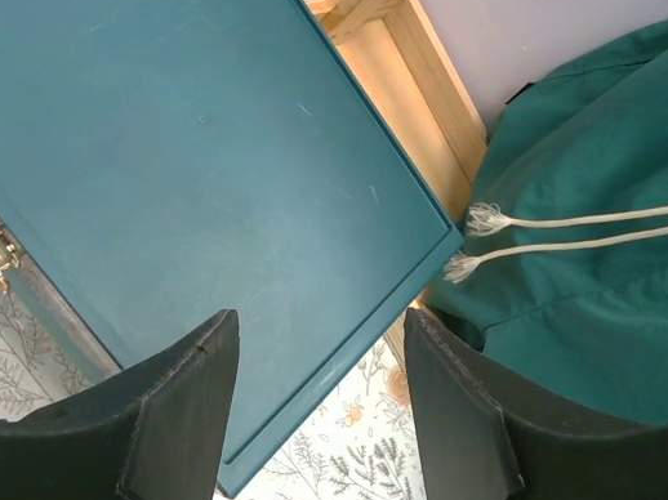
**Question:** The surface at (586, 277) is how far from the camera? Answer in centimeters. Roughly is fine.
**Answer:** I'd say 40 cm.

**Question:** Let me know how far beyond the surface at (88, 160) the surface at (370, 293) sits along the viewing direction. Answer in centimeters. Roughly is fine.
**Answer:** Looks like 7 cm.

**Question:** what's the real distance the surface at (370, 293) to the surface at (586, 277)
Answer in centimeters. Roughly is fine.
**Answer:** It's about 20 cm.

**Question:** Which one's nearer, the surface at (559, 115) or the surface at (339, 290)?
**Answer:** The surface at (339, 290), it seems.

**Question:** Between the surface at (559, 115) and the surface at (583, 209), how far is it? Answer in centimeters. Roughly is fine.
**Answer:** They're about 13 cm apart.

**Question:** how far is the surface at (88, 160) from the surface at (339, 290) in real life
Answer in centimeters. Roughly is fine.
**Answer:** Somewhere around 15 cm.

